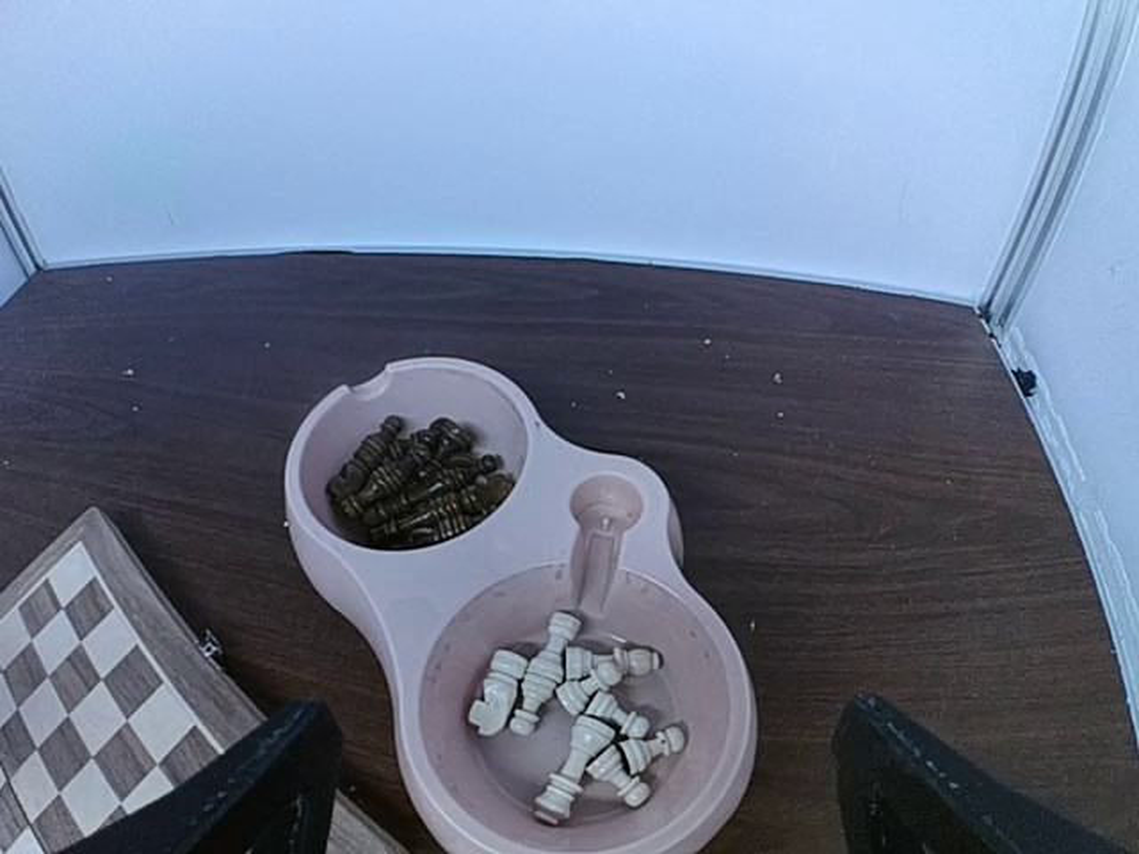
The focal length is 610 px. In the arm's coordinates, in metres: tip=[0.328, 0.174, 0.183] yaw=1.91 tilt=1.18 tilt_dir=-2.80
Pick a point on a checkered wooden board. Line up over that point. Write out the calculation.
Checkered wooden board: pixel (113, 716)
Where the gripper would land: (595, 825)
Offset right in the picture ≈ -0.236 m
Offset up in the picture ≈ 0.019 m
Picture right, in the arm's axes = (cos(yaw), sin(yaw)) = (cos(1.91), sin(1.91)) = (-0.333, 0.943)
Picture up, in the arm's axes = (-sin(yaw), cos(yaw)) = (-0.943, -0.333)
Move = offset right × picture right + offset up × picture up = -0.236 × (-0.333, 0.943) + 0.019 × (-0.943, -0.333) = (0.061, -0.229) m
Goal = tip + move = (0.328, 0.174) + (0.061, -0.229) = (0.389, -0.055) m
Distance to move = √(0.061² + (-0.229)²) = 0.237 m
Lined up before the move (within 0.02 m)? 0.237 ≥ 0.02, so no
